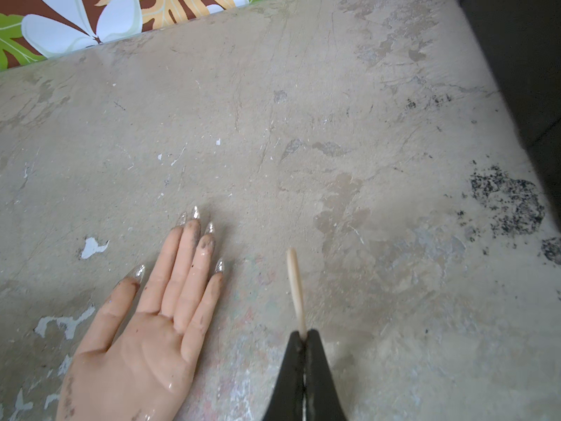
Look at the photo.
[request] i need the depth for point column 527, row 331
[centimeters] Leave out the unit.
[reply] 14.5
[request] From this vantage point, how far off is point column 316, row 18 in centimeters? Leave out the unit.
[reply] 31.0
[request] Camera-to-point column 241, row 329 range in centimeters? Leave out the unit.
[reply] 19.5
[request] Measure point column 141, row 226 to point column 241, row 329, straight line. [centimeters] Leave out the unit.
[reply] 14.7
